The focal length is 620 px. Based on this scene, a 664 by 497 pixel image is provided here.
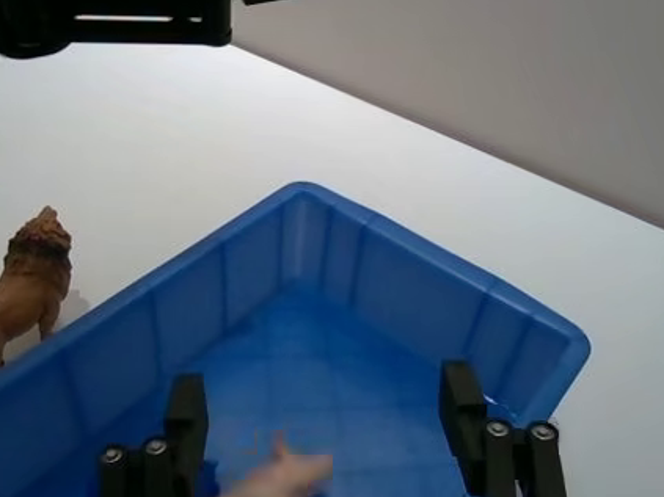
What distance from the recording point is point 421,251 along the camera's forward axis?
319 millimetres

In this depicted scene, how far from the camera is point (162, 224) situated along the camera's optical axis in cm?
42.9

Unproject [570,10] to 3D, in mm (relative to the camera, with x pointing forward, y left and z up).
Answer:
(444, -171, 171)

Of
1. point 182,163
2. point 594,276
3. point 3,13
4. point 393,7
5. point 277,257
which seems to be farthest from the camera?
point 393,7

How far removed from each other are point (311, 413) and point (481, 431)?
0.177 m

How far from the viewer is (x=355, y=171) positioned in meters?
0.491

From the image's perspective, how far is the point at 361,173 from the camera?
49.0 cm

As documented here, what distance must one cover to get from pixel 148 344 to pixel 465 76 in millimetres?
353

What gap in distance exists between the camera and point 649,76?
0.436 meters

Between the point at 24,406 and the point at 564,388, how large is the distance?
226 mm

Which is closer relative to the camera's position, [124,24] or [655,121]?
[124,24]

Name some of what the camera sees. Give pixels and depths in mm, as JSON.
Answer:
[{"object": "lion doll", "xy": [10, 308], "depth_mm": 297}, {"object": "box", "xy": [200, 301], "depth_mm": 316}, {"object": "pink doll", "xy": [258, 491], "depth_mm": 261}]

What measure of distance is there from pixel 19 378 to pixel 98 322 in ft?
0.124

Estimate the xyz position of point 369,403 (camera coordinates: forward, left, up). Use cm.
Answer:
(33.1, -2.0, -8.2)

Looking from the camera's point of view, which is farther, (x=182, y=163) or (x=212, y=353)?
(x=182, y=163)

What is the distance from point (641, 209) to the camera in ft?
1.600

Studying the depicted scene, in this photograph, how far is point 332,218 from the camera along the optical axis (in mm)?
346

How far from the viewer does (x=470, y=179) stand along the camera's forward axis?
497 millimetres
